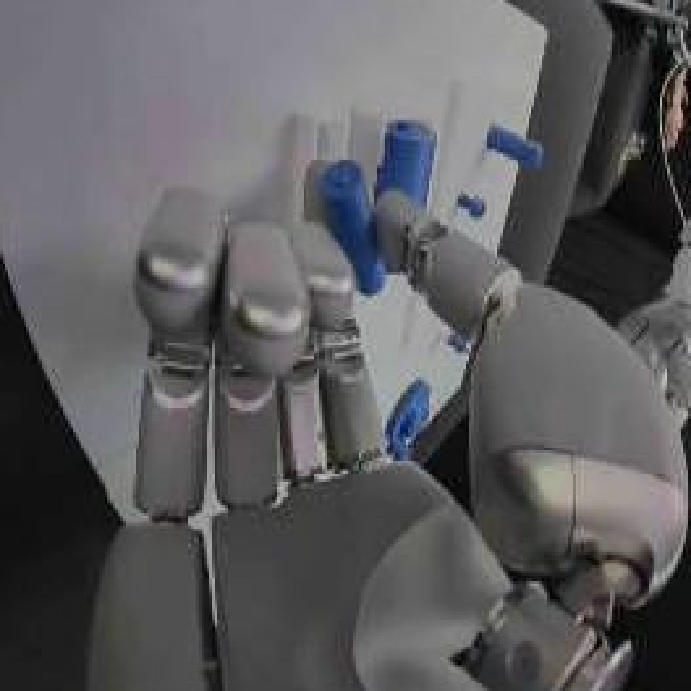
**Question:** What depth does the camera see the spot at 100,341 at? Tell me briefly.
**Answer:** Looks like 0.115 m.

**Question:** what is distance between the spot at 333,197 and the spot at 229,45
Tell me briefly.
**Answer:** Around 0.058 m, point to point.

**Question:** Please tell me the depth of the spot at 577,108 as seen from the camera. Tell me briefly.
**Answer:** Roughly 0.388 m.

**Question:** Measure the straight-line distance from the spot at 577,108 to the spot at 498,43. Tell me briefly.
**Answer:** Estimated: 0.322 m.

